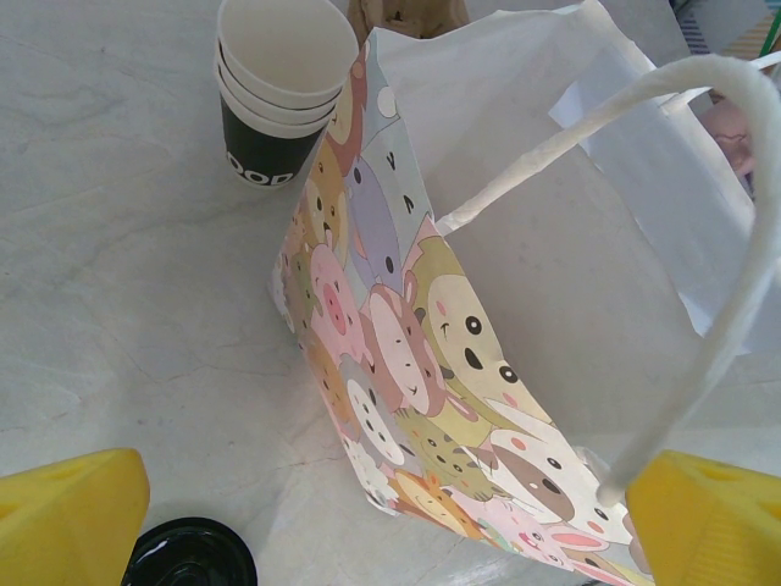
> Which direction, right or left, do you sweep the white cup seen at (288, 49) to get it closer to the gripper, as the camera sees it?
Right
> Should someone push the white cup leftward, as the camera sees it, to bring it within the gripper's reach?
No
